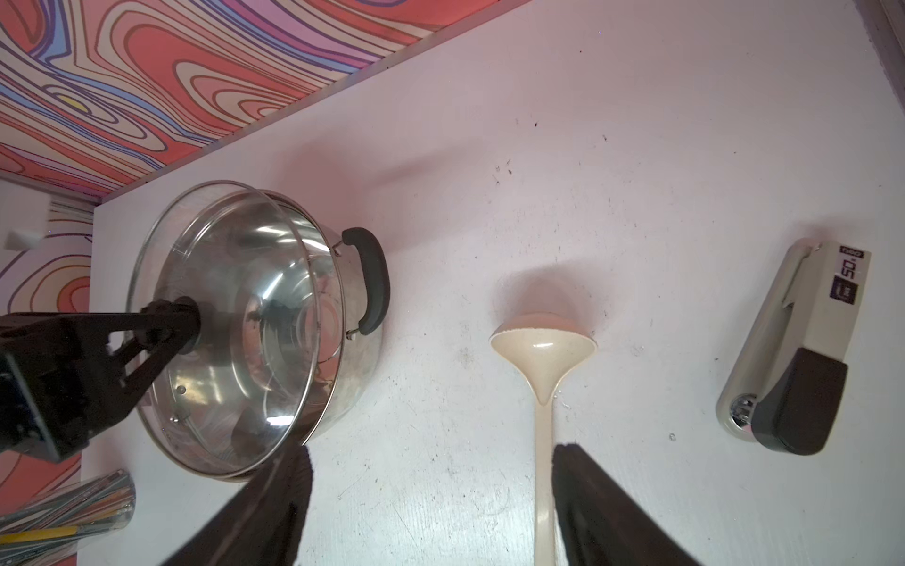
remaining TCP advance to the long cream-beige plastic spoon at pixel (542, 343) (millimetres) = 177
claw tip to the stapler at pixel (780, 397) distance (millimetres) = 262
L/R of the long cream-beige plastic spoon at pixel (542, 343) w.r.t. gripper = right
